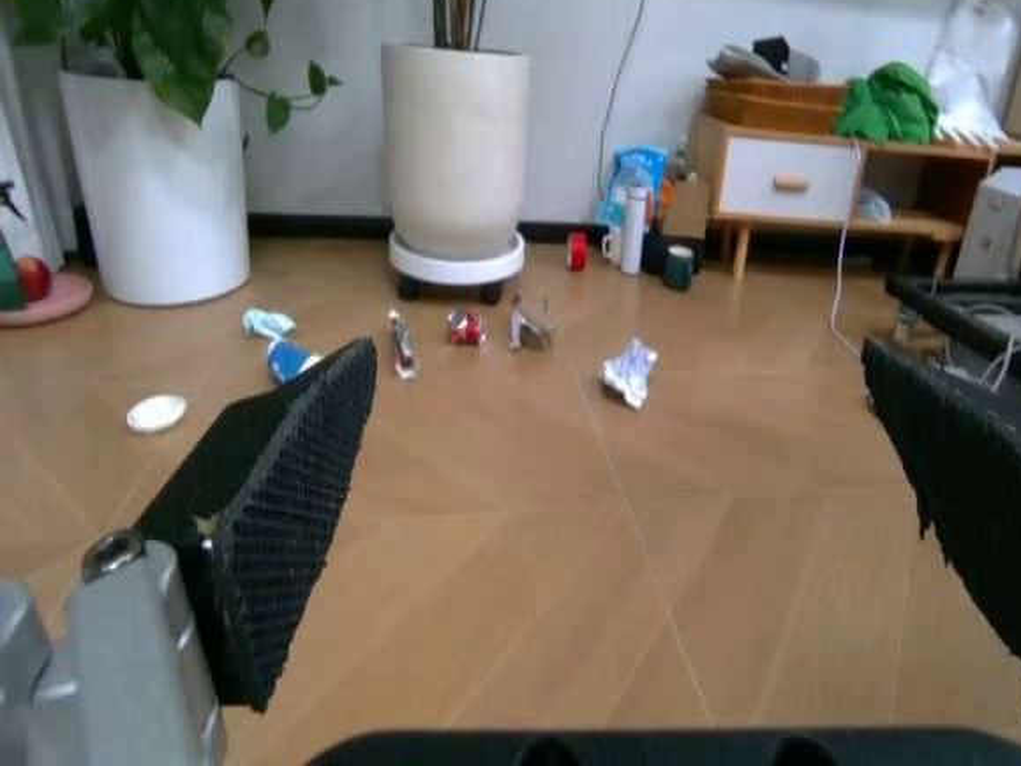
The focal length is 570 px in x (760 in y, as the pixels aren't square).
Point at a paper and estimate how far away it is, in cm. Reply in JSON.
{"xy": [626, 373], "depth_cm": 125.5}
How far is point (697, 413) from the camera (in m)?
1.232
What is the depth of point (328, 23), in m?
1.768
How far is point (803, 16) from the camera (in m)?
2.068
